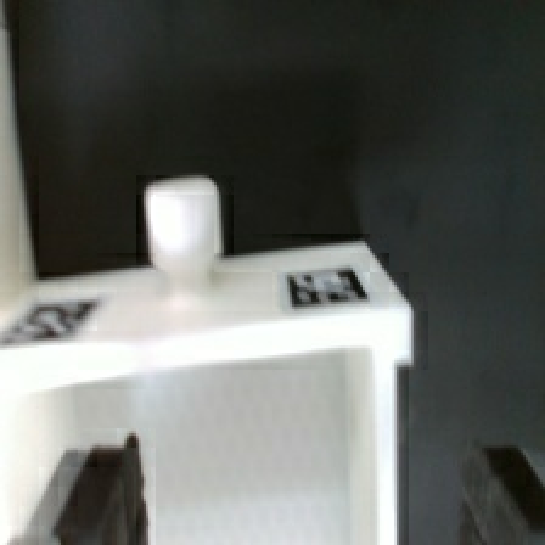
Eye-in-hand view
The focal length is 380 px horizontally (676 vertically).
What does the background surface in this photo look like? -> It is a plain, dark, nearly black surface.
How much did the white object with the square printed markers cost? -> Can't tell from the photo
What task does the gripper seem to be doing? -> Possibly opening or closing a drawer
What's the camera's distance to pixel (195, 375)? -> 13.9 centimetres.
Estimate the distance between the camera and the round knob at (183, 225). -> 10.1 centimetres.
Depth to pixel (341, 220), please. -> 13.3 centimetres.
